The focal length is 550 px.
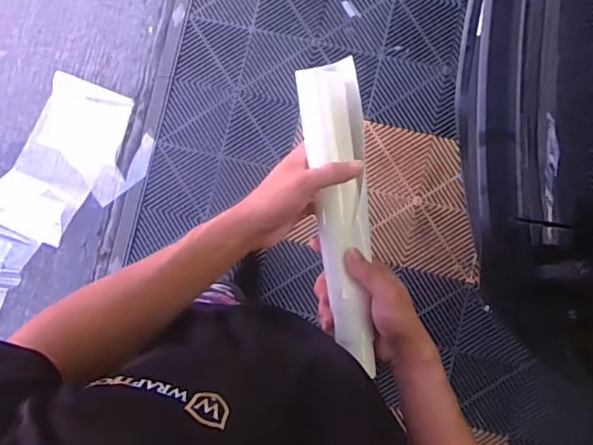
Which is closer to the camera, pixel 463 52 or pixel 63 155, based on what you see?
pixel 463 52

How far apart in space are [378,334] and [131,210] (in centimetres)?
116.5

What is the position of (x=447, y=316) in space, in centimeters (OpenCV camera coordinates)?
(43.5, 26.9, 156.9)

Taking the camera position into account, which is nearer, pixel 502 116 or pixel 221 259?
pixel 221 259

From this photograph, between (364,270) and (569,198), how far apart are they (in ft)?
1.332

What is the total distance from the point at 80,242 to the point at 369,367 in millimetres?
1213

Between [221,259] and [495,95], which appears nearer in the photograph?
[221,259]

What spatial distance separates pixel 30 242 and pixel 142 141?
1.485 ft

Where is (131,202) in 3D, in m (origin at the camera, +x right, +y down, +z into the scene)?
(-0.480, -0.059, 1.586)

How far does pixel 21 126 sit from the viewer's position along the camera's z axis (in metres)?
1.630

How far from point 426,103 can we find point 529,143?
64.5cm

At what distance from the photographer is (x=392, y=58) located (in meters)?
1.589

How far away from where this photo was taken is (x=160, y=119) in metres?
1.589

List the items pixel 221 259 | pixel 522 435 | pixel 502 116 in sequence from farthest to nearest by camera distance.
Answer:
pixel 522 435, pixel 502 116, pixel 221 259

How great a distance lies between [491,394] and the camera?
153.8 centimetres

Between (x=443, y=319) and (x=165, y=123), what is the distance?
98.7cm

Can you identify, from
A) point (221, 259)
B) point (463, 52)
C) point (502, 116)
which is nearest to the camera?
point (221, 259)

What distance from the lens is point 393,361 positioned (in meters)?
0.577

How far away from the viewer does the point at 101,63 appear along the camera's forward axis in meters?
1.626

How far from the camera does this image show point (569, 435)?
1585 mm

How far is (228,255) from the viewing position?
1.735ft

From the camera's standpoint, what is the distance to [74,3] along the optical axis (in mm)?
1647

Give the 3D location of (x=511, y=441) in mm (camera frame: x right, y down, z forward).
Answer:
(601, 613, 1526)
